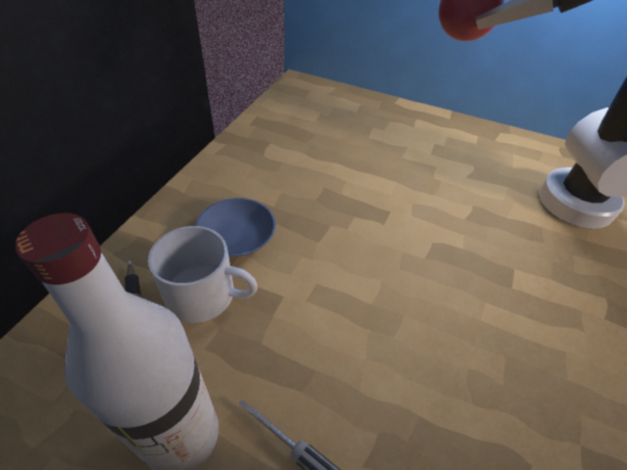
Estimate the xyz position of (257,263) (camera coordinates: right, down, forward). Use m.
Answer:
(-0.079, 0.040, 0.555)

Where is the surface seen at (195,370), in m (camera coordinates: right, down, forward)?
(-0.090, 0.103, 0.302)

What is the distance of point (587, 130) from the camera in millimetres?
594

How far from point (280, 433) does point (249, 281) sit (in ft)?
0.537

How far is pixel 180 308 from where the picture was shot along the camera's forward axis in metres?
0.466

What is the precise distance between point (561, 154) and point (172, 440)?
2.681 feet

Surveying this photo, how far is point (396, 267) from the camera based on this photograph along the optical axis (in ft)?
1.849

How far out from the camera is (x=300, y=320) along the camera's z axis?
1.636ft

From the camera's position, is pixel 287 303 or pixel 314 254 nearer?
pixel 287 303

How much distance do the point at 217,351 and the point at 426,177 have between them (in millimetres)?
459

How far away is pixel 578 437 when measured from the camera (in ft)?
1.389

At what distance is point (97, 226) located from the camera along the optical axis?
0.898 m

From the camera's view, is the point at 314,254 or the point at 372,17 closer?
the point at 314,254

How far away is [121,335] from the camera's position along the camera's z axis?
0.226 metres

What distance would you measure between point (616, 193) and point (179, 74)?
93.9 cm

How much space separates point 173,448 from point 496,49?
81.5 centimetres

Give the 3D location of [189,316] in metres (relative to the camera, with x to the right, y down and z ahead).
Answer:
(-0.149, 0.098, 0.478)

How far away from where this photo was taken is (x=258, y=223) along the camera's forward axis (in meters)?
0.598

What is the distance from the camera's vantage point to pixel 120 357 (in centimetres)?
22.9

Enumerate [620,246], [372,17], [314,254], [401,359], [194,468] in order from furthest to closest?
[372,17] > [620,246] > [314,254] > [401,359] > [194,468]

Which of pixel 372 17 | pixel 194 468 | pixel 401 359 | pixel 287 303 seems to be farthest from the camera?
pixel 372 17

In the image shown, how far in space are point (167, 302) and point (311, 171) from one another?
0.341 metres

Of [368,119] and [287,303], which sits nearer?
[287,303]
